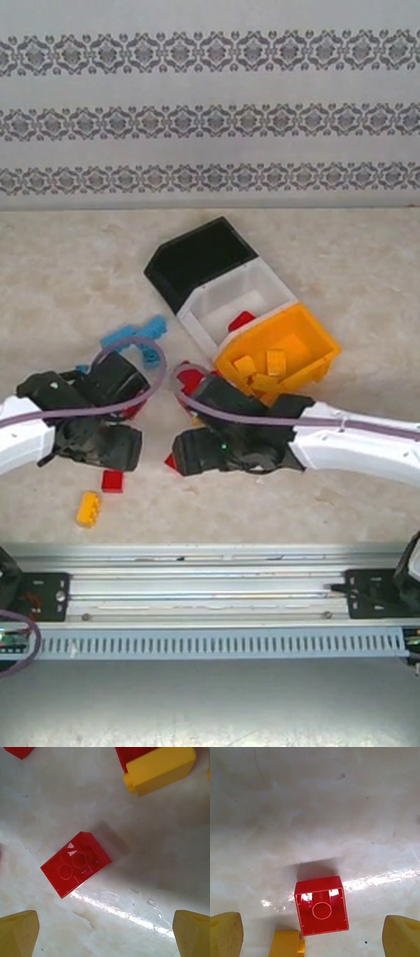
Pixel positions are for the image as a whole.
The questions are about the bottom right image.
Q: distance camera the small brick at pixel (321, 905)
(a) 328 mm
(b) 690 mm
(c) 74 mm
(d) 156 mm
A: d
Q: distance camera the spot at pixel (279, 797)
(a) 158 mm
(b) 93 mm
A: a
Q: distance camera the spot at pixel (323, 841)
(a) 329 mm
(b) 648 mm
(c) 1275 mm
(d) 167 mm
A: d
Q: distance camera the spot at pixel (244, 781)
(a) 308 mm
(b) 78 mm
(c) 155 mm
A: c
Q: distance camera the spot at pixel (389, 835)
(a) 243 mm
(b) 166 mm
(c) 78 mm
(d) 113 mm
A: b
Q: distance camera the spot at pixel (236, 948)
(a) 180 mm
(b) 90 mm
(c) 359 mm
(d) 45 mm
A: b
